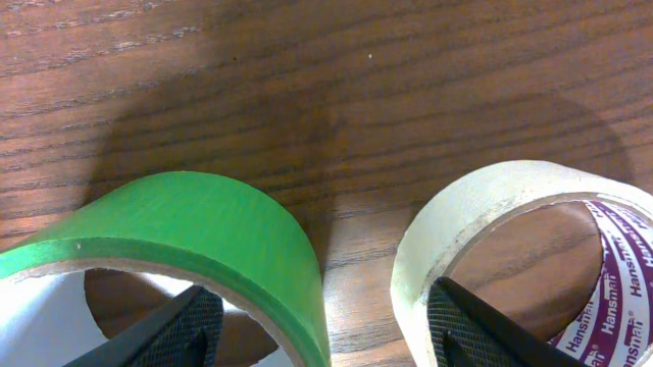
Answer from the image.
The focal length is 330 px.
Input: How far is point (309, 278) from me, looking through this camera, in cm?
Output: 9.4 cm
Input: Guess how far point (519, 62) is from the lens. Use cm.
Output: 10.7 cm
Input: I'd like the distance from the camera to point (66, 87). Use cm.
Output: 9.9 cm
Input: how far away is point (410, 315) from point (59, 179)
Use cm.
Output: 12.2 cm
